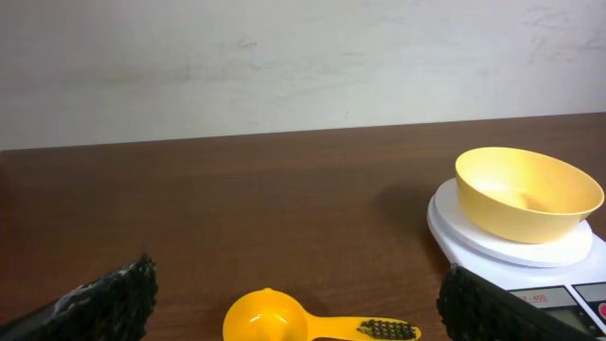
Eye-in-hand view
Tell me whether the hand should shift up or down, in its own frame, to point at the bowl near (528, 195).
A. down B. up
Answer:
A. down
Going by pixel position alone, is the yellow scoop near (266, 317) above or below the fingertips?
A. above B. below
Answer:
B. below
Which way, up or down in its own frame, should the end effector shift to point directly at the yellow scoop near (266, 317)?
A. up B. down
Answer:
B. down
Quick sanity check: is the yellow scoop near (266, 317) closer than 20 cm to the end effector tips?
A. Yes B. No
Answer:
A. Yes
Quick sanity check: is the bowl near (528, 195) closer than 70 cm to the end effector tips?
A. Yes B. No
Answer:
A. Yes
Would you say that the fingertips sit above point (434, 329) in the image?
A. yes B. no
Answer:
A. yes
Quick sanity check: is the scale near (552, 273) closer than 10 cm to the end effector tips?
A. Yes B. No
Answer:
B. No
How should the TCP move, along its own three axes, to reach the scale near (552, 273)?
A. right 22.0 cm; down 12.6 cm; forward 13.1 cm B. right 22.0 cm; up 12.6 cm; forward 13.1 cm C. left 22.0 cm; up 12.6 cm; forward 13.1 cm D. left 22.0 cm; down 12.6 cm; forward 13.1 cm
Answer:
A. right 22.0 cm; down 12.6 cm; forward 13.1 cm
